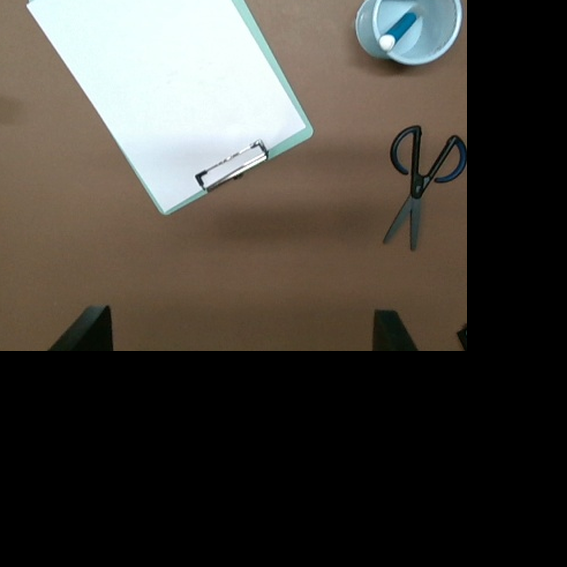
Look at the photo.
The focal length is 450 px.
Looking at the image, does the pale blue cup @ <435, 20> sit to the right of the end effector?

Yes

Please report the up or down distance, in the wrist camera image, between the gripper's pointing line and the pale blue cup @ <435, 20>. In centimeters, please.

up: 17.2

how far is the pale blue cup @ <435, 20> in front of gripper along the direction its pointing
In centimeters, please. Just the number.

34.2

